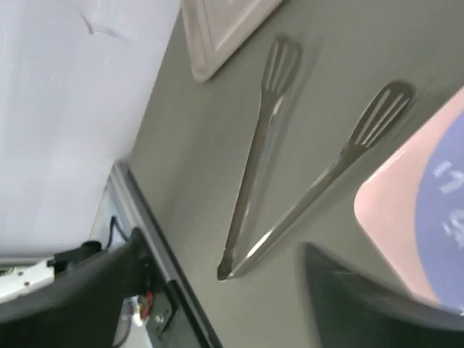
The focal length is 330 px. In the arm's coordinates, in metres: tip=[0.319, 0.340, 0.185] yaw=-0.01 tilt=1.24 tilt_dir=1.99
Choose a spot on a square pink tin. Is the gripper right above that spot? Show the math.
Square pink tin: at (423, 207)
Spot straight below the gripper: (388, 253)
Error right in the picture ≈ 0.049 m
Error up in the picture ≈ 0.024 m
Picture right, in the arm's axes = (cos(yaw), sin(yaw)) = (cos(-0.01), sin(-0.01)) = (1.000, -0.010)
Picture up, in the arm's axes = (-sin(yaw), cos(yaw)) = (0.010, 1.000)
Move = error right · picture right + error up · picture up = 0.049 · (1.000, -0.010) + 0.024 · (0.010, 1.000) = (0.049, 0.024) m
Target = tip + move = (0.319, 0.340) + (0.049, 0.024) = (0.368, 0.364) m
Length of the move = √(0.049² + 0.024²) = 0.055 m
Lined up (within 0.02 m)? 0.055 ≥ 0.02, so no
